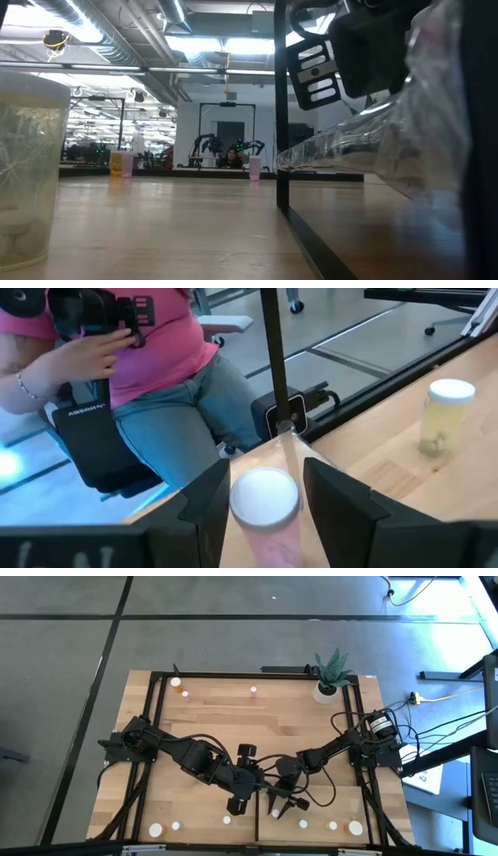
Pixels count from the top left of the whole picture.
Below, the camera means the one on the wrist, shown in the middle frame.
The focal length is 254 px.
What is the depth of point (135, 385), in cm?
66.9
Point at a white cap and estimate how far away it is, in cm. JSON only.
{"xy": [264, 497], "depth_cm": 9.8}
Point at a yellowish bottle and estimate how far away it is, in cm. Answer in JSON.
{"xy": [447, 415], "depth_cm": 18.9}
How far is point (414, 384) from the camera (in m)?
0.299
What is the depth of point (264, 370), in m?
2.044
